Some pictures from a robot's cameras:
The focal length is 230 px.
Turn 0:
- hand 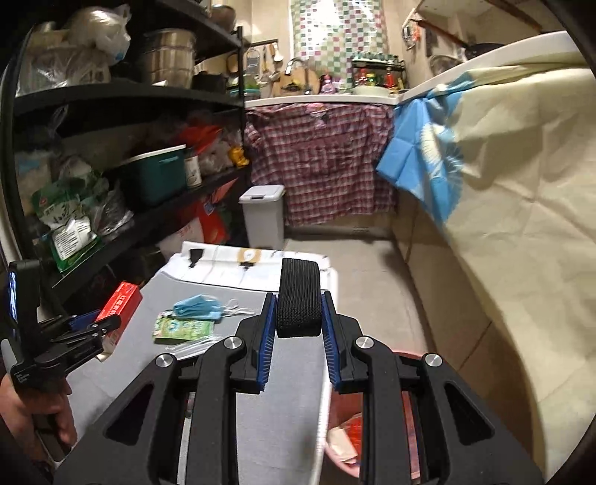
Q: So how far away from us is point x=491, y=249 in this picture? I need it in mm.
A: 268 millimetres
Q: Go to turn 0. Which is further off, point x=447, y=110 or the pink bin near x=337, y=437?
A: point x=447, y=110
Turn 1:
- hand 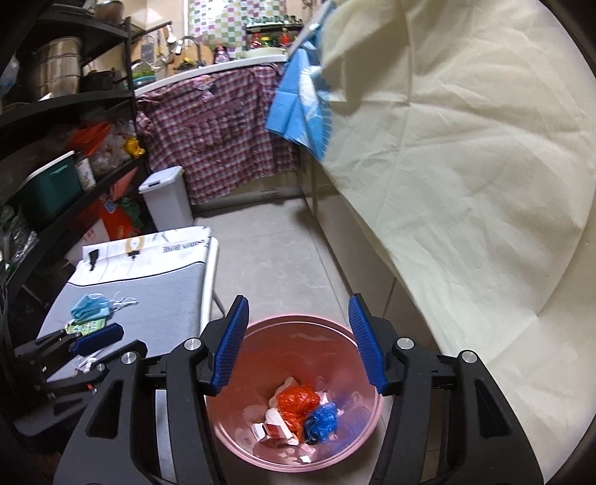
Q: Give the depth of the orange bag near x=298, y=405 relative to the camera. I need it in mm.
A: 392 millimetres
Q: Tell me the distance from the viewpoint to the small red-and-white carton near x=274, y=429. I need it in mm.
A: 348 millimetres
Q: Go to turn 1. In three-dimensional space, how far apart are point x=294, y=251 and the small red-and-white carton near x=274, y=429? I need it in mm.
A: 694 millimetres
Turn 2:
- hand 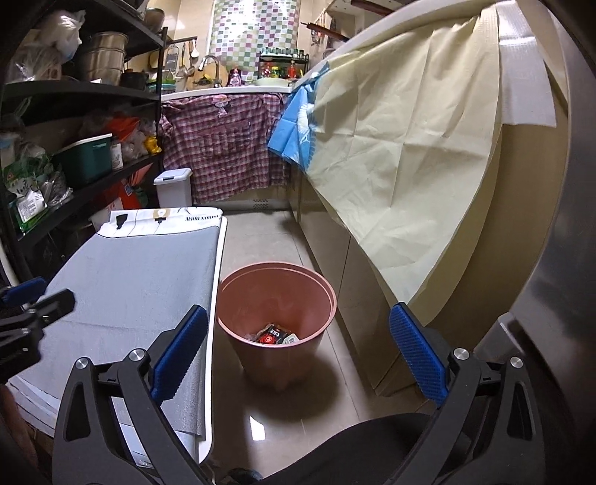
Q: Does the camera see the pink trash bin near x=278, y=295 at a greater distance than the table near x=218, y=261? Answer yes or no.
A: yes
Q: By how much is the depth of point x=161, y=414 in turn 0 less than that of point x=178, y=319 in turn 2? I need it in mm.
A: 276 millimetres
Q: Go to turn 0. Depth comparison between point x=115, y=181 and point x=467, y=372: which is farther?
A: point x=115, y=181
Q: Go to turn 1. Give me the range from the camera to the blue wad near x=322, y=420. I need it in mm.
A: 382 millimetres
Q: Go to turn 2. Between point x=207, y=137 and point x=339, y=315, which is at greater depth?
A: point x=207, y=137
